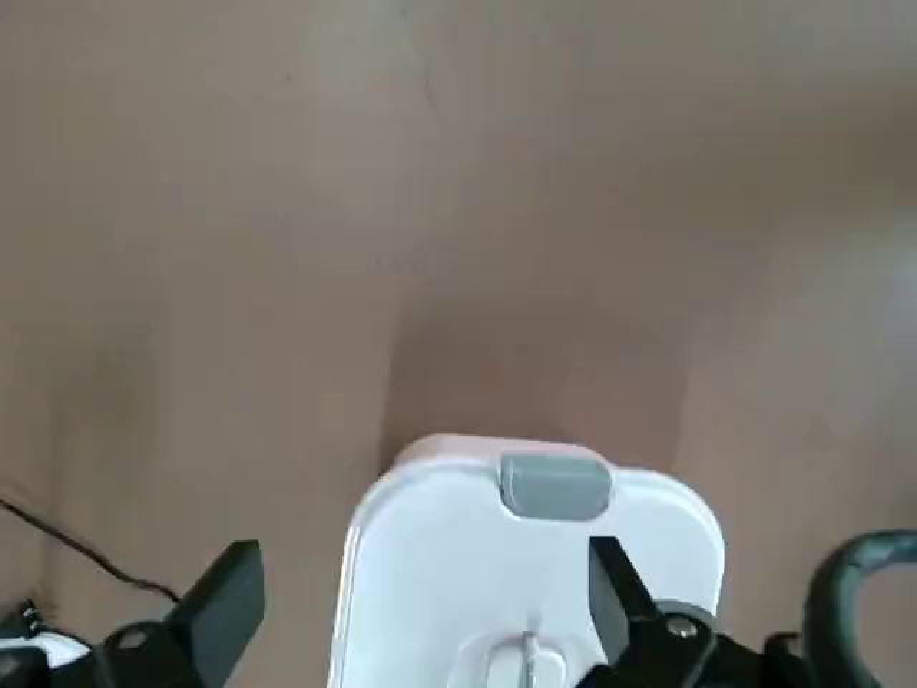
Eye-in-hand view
The gripper-frame move from the fingertips to the lid located at <459, 575> is 1 cm to the right, 10 cm down and 16 cm forward.
